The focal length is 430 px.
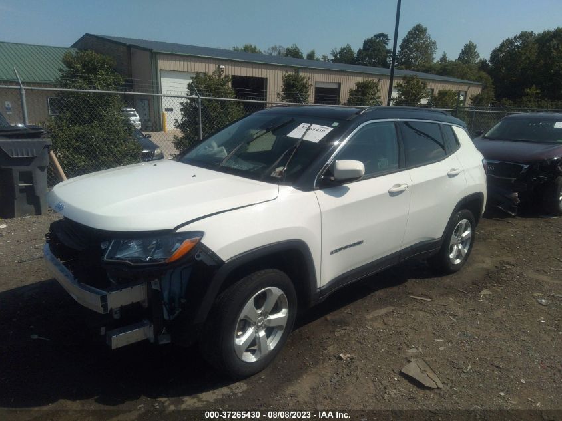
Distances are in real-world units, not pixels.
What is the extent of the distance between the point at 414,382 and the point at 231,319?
1.38m

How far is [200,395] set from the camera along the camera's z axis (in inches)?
109

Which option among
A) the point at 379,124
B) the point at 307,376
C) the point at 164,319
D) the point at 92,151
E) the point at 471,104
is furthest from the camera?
the point at 471,104

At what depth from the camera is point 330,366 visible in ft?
10.3

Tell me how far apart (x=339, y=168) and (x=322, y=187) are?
0.65 ft

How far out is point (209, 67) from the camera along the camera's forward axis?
1139 inches

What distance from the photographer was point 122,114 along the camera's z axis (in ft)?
27.2

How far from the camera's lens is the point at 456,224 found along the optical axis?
4630mm

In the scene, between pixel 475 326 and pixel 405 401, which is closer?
pixel 405 401

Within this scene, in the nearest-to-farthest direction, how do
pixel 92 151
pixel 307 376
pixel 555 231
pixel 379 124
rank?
pixel 307 376
pixel 379 124
pixel 555 231
pixel 92 151

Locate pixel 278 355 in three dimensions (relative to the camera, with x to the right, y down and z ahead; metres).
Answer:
(-0.02, 1.09, 3.23)

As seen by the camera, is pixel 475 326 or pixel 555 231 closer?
pixel 475 326

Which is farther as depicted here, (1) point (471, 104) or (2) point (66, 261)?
(1) point (471, 104)

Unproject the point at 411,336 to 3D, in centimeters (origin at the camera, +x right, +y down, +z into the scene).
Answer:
(108, 105, 358)

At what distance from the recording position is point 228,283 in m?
2.70

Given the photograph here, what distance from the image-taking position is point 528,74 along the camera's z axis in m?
50.4

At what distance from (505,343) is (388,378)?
119cm

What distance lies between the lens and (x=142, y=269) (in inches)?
93.8

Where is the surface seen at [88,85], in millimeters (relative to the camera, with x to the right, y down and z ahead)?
(-3675, -2387, 8200)

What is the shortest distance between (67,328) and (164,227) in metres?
1.75

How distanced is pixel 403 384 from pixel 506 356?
960 millimetres

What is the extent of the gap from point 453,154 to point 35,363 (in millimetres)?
4273

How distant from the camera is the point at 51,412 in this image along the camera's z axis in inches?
102
